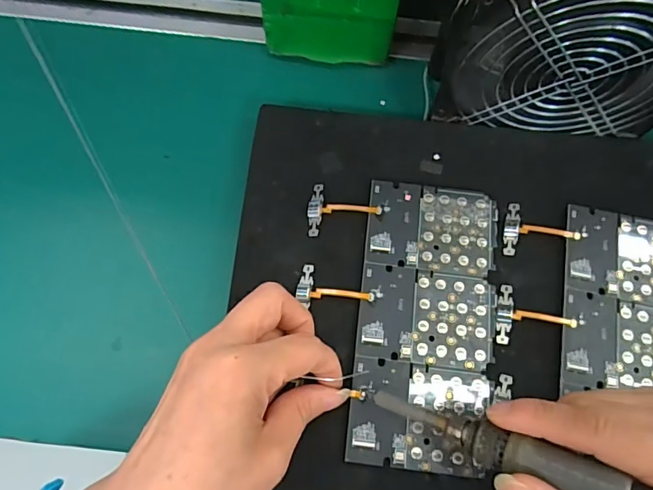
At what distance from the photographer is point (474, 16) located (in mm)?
241

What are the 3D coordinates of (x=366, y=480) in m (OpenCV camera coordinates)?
(0.022, 0.127, 0.255)

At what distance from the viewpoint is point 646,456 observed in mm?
175

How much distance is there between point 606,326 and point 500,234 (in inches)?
3.16

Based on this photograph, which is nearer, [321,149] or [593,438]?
[593,438]

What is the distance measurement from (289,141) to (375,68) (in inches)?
4.15

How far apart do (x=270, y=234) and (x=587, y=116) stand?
220 millimetres

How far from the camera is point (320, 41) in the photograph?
0.339 m

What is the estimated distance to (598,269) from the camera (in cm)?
28.9

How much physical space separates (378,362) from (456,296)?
0.202 ft

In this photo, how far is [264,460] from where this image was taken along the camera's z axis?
0.685 feet

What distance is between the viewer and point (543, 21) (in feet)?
0.771

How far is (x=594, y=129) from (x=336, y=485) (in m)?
0.280

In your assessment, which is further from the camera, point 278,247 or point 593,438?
point 278,247

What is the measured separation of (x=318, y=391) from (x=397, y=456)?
56mm

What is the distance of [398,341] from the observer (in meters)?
0.273

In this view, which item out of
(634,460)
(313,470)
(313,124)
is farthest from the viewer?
(313,124)

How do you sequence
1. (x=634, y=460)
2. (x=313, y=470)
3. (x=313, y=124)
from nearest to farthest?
(x=634, y=460) < (x=313, y=470) < (x=313, y=124)

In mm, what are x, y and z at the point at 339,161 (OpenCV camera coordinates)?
(9, -55, 310)

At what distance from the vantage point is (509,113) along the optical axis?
309 mm

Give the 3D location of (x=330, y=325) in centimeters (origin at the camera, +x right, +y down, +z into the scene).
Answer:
(0.3, 4.8, 28.0)

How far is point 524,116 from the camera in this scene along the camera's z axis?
0.308 metres

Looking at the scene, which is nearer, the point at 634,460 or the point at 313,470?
the point at 634,460
